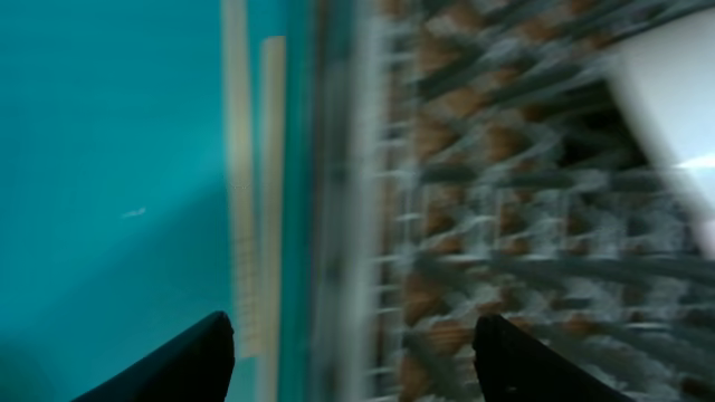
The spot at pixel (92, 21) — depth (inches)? Roughly 7.6 inches
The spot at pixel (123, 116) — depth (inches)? Roughly 7.8 inches
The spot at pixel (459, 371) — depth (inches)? Roughly 9.7 inches
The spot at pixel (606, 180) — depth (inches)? Roughly 10.2 inches
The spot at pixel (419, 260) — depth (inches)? Roughly 9.1 inches
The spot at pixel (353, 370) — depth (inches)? Roughly 5.4 inches
